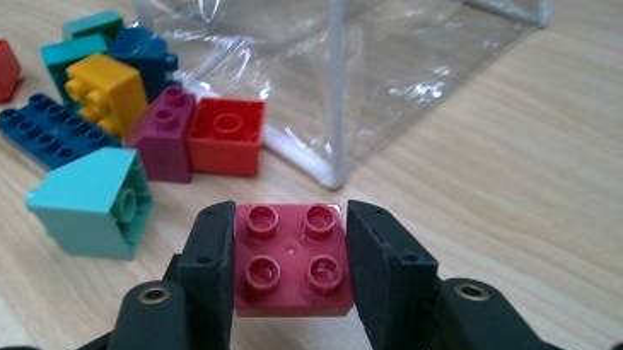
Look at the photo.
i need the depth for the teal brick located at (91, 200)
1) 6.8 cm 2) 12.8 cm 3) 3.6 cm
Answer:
2)
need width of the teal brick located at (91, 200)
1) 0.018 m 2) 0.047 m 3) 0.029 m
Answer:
2)
